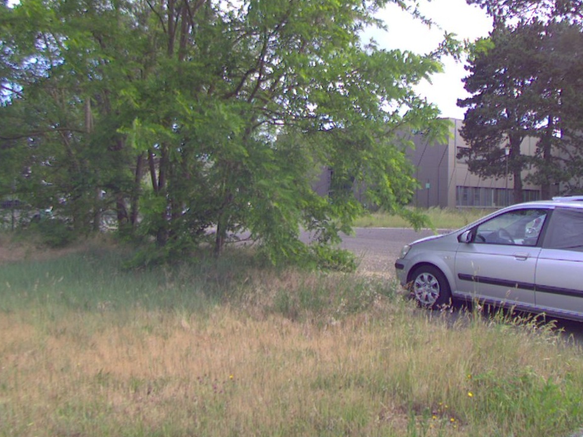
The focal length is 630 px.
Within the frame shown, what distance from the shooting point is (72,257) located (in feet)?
31.0

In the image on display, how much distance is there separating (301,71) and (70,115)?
7858 mm

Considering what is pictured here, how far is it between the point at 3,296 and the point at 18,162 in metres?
6.29

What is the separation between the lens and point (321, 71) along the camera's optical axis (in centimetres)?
785

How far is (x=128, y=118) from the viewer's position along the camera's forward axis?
851 centimetres

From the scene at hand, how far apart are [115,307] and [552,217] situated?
5.10 metres

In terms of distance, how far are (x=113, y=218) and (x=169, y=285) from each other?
379 centimetres

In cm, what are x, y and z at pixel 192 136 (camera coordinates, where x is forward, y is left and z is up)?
(757, 119, 95)

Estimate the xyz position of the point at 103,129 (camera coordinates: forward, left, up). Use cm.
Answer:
(1014, 303, 140)

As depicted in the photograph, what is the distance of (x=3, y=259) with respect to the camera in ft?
31.0

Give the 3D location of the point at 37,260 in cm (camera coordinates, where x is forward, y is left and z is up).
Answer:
(945, 381, -61)

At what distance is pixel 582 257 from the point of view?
689 centimetres

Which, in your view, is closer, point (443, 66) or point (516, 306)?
point (443, 66)

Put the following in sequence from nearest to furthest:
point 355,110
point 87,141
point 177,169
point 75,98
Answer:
point 355,110 → point 177,169 → point 87,141 → point 75,98

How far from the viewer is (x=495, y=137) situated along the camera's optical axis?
2040 inches

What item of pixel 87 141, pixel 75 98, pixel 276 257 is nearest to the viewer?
pixel 276 257

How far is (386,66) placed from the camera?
7.88m

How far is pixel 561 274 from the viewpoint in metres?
7.03

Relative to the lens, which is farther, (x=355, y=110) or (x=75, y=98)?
(x=75, y=98)

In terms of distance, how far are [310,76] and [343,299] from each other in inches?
106

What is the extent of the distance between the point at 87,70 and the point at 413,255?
16.2 feet

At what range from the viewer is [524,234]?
8.88 meters
